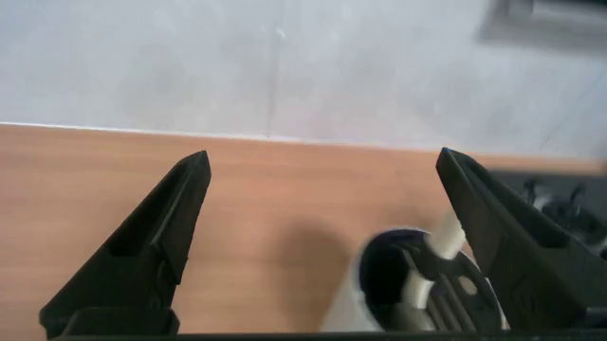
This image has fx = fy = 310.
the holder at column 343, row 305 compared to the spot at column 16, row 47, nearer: The holder at column 343, row 305.
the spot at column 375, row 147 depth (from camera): 87.8 cm.
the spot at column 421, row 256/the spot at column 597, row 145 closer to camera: The spot at column 421, row 256.
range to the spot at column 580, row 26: 65.3 cm.
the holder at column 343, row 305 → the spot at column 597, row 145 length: 120.9 cm.
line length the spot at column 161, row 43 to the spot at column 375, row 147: 58.7 cm.
